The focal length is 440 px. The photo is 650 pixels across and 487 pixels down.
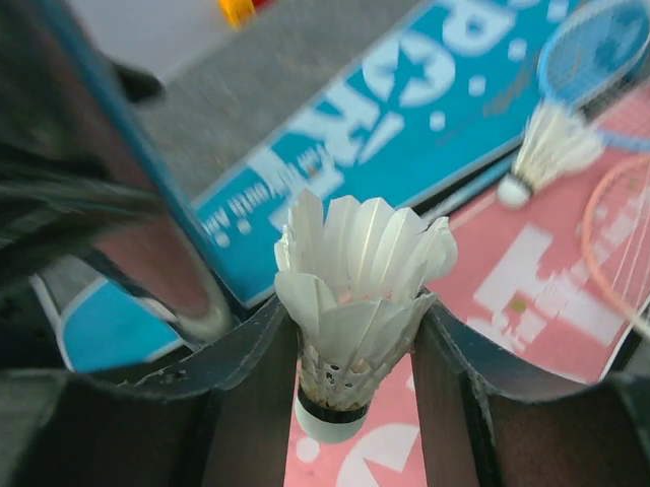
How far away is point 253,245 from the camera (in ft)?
1.372

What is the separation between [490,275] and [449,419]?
29.3cm

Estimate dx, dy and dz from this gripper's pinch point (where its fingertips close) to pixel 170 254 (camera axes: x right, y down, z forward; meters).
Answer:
(-0.093, -0.012, 0.094)

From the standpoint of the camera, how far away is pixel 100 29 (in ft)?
1.910

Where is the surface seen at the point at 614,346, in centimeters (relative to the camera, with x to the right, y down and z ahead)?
(21.3, 7.6, 30.5)

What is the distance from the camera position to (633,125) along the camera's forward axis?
372mm

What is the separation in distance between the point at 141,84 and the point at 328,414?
17.5cm

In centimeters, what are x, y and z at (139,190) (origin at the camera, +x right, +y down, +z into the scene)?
(-7.3, -2.1, 18.0)

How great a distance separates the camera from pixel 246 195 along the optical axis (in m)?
0.449

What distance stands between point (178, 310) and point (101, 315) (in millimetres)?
158

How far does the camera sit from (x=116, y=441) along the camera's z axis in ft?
0.145

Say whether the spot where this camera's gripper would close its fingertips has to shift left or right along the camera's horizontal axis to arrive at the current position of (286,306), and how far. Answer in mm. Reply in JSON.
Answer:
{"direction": "left", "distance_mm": 21}

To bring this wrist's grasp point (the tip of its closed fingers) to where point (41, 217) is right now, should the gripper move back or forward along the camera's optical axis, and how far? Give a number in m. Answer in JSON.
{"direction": "forward", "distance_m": 0.020}

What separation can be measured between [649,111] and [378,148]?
25.1 centimetres

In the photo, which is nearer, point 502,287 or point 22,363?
point 502,287

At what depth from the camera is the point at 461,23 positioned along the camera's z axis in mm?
495

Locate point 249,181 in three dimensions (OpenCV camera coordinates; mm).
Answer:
(-76, -64, 457)

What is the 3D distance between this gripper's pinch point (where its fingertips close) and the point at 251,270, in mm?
266

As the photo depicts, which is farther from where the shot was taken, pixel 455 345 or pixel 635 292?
pixel 635 292

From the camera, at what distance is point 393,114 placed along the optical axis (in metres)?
0.458

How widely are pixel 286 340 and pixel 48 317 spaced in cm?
42.5

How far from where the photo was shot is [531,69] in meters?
0.438

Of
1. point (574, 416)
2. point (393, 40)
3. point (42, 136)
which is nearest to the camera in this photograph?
point (574, 416)

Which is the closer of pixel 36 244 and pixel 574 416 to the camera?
pixel 574 416

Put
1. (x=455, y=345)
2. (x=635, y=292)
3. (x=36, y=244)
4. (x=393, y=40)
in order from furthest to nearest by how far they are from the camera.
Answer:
1. (x=393, y=40)
2. (x=635, y=292)
3. (x=36, y=244)
4. (x=455, y=345)

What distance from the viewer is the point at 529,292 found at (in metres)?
0.337

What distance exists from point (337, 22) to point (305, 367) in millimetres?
545
